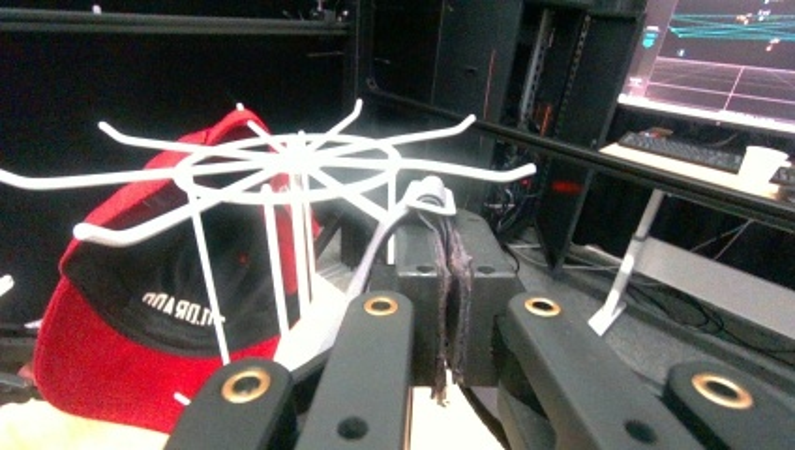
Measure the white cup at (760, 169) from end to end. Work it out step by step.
Real span ≈ 8.3 cm
Edges: (756, 183), (768, 148)
Span in the image = √((768 − 756)² + (183 − 148)²) = 37 px
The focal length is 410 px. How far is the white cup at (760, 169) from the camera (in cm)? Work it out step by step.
Distance = focal length × real span ÷ span in the image = 410 × 8.3 ÷ 37 = 92.0 cm
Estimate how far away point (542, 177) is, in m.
1.976
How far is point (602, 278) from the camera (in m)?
1.885
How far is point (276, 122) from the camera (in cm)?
137.6
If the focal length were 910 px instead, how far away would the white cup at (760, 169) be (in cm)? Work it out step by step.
Distance = focal length × real span ÷ span in the image = 910 × 8.3 ÷ 37 = 204.1 cm
